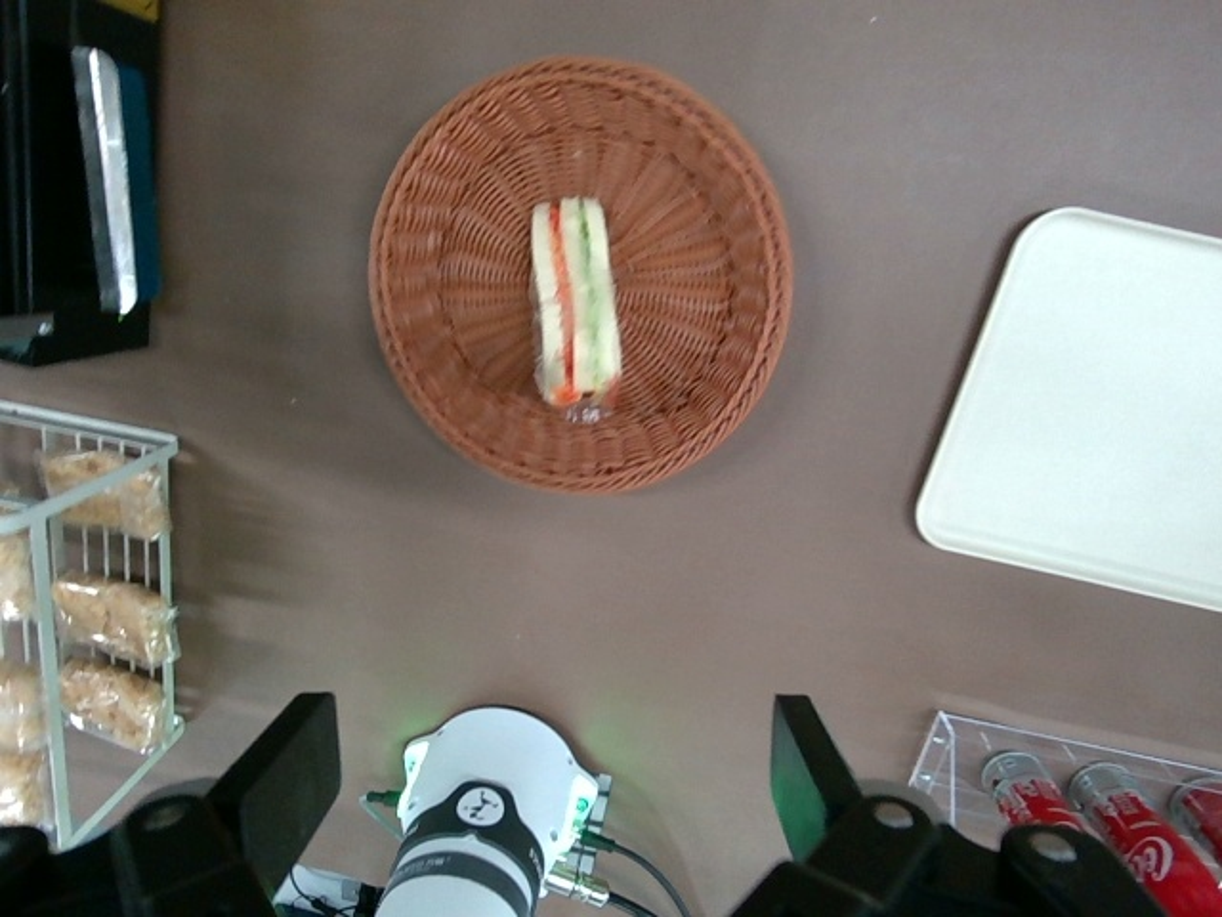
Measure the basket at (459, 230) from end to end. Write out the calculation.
Real span ≈ 29.0 cm
Edges: (580, 60), (580, 491)
Span in the image = 491 - 60 = 431 px
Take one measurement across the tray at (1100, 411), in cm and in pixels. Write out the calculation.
Real span ≈ 27.1 cm
Edges: (1064, 576), (1143, 222)
Span in the image = sqrt((1143 - 1064)^2 + (576 - 222)^2) = 363 px
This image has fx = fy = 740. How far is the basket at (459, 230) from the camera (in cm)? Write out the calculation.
Depth = focal length * real span / span in the image = 740 * 29.0 / 431 = 49.8 cm
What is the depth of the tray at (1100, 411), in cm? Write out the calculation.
Depth = focal length * real span / span in the image = 740 * 27.1 / 363 = 55.2 cm
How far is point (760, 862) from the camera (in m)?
0.72
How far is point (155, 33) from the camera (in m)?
0.51
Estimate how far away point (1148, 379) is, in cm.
54.3
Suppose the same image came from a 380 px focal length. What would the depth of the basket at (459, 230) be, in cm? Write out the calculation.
Depth = focal length * real span / span in the image = 380 * 29.0 / 431 = 25.6 cm
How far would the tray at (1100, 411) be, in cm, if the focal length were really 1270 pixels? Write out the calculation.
Depth = focal length * real span / span in the image = 1270 * 27.1 / 363 = 94.8 cm
